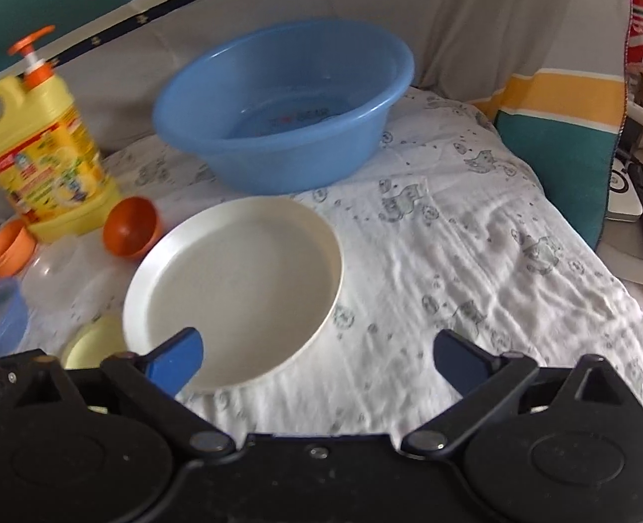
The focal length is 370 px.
### distance pixel column 358, row 433 and pixel column 424, row 372
(Unit: cm)
around 5.6 cm

### Identify the one closer to the camera: pixel column 71, row 214 or pixel column 166, row 173.
pixel column 71, row 214

### Estimate, in the real 3D scene, the distance from pixel column 71, row 214 to pixel column 243, row 123. (Unit: cm)
around 25.2 cm

